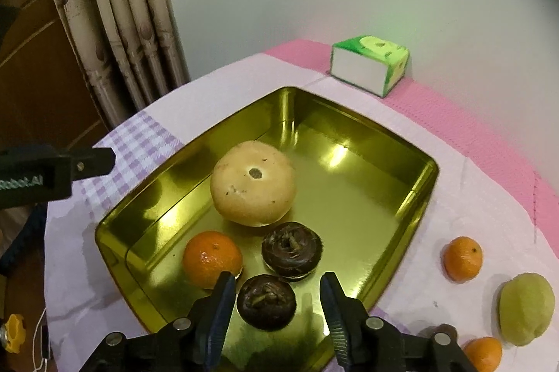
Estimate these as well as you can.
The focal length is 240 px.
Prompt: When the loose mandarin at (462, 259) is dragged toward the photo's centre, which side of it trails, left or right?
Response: Right.

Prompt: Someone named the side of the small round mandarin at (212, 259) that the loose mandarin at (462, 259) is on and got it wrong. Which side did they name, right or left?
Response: Left.

